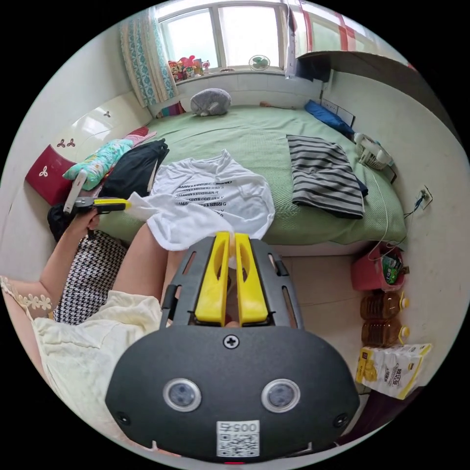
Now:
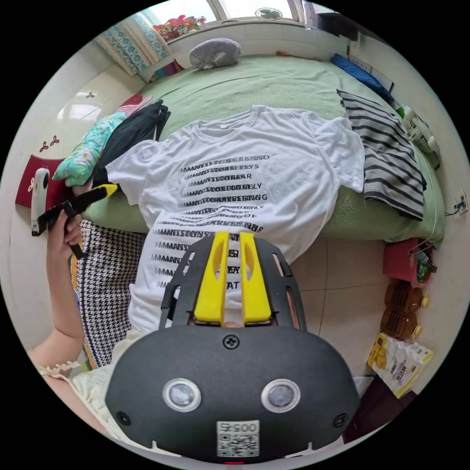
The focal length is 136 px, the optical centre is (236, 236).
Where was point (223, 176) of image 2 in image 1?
[198, 195]
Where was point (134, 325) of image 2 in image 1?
[109, 300]
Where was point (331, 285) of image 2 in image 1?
[299, 300]
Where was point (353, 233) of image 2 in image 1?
[294, 234]
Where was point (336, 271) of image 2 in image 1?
[303, 287]
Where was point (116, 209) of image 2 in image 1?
[115, 214]
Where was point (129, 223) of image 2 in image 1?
[123, 227]
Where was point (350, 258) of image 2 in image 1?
[316, 275]
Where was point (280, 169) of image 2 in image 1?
[235, 191]
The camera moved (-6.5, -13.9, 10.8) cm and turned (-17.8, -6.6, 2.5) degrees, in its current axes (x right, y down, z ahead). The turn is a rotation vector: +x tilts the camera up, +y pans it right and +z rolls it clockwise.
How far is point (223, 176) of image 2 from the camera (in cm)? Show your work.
In image 1: (198, 195)
Lens distortion: small
Without the rotation = (198, 195) rotated by (17.8, 6.6, -2.5) degrees = (207, 146)
Disparity in y = 146 − 176 = -30 px
Pixels from centre = 146 − 236 = -90 px
Depth = (focal length × move down − pixels from centre × move ahead) ÷ disparity = (136 × (-13.9) − (-90) × 10.8) ÷ (-30) = (-1890.4 − (-972)) ÷ (-30) = -918.4 ÷ (-30) = 30.6 cm
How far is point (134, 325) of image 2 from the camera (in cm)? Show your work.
In image 1: (109, 300)
Lens distortion: too large to triangulate
Depth ≈ 27.0 cm
